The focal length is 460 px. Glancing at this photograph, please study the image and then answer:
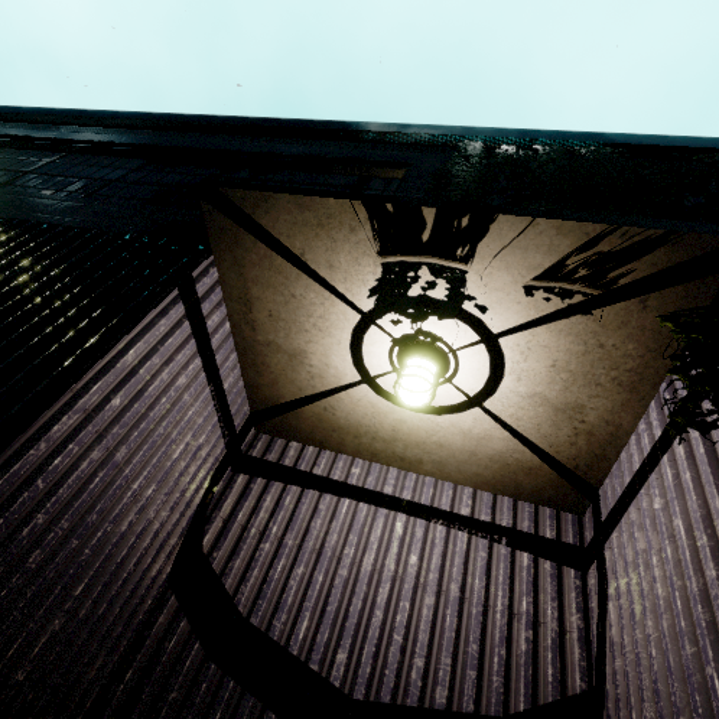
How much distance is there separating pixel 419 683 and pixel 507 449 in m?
1.71

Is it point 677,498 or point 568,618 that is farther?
point 568,618

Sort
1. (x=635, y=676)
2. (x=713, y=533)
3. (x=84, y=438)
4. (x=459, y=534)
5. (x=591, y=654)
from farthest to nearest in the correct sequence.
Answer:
(x=459, y=534), (x=591, y=654), (x=635, y=676), (x=84, y=438), (x=713, y=533)

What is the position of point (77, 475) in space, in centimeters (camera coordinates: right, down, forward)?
(-152, 63, 241)

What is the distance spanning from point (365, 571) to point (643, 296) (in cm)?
265

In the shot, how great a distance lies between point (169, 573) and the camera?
3.53 metres

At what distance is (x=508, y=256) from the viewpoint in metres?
2.66

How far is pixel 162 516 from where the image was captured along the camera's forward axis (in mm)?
3277

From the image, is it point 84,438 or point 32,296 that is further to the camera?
point 32,296

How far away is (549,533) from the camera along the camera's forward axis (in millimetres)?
3843

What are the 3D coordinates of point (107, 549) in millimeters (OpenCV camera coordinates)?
(-1551, 1164, 2764)

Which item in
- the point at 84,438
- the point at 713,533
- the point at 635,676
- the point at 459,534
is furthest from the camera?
the point at 459,534

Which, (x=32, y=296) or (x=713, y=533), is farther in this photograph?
(x=32, y=296)

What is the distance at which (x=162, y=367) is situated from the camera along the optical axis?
2.94 metres

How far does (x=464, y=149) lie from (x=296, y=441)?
3.23 meters

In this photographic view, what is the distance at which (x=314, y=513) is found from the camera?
3.94 metres

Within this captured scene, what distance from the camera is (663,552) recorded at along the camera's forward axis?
2.53 m

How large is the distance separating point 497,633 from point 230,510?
7.36 ft

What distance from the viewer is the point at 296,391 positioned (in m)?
3.99

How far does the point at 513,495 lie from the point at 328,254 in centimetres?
260

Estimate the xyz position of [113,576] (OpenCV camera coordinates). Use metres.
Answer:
(-1.57, 1.38, 2.87)

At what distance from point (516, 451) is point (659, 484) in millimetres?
1066

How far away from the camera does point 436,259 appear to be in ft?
9.16
